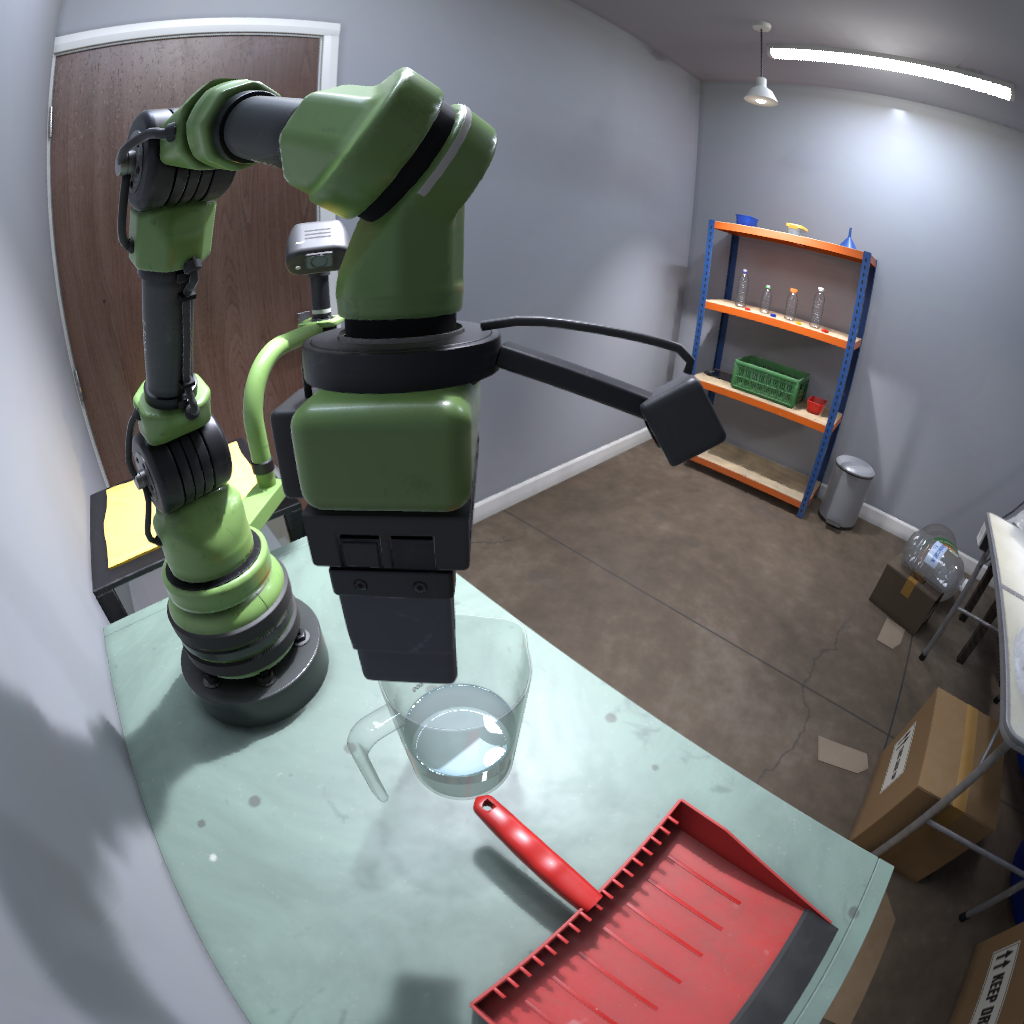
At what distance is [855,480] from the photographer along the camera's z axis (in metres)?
2.190

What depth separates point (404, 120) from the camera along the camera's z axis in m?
0.101

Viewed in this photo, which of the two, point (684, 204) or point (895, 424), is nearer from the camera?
point (895, 424)

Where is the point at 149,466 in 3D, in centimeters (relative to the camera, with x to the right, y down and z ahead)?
(-29.1, -3.7, 31.6)

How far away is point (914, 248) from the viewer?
167.9 cm

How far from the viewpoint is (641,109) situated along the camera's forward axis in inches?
73.47

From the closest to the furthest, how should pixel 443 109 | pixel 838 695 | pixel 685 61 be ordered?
pixel 443 109, pixel 838 695, pixel 685 61

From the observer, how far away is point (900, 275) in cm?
180.6

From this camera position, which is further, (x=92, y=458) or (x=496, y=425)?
(x=496, y=425)

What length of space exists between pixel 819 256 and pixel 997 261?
1.070m

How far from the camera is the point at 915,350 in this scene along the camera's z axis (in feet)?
6.252

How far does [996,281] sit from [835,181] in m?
1.040

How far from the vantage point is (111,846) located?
216 mm

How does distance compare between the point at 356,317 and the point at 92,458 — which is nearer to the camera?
the point at 356,317

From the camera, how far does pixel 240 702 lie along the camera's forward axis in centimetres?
41.8

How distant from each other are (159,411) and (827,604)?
2331mm

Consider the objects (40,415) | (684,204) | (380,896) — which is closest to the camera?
(380,896)

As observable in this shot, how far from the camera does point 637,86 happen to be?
177.1 cm

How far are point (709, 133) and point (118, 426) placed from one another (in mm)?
3340

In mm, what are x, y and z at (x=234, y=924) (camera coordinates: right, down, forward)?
(-235, 350, 260)

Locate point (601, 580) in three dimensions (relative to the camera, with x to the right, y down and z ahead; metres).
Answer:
(0.370, 0.283, 1.983)

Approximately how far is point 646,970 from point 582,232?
242.3 centimetres

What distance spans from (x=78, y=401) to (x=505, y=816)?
4.519 feet
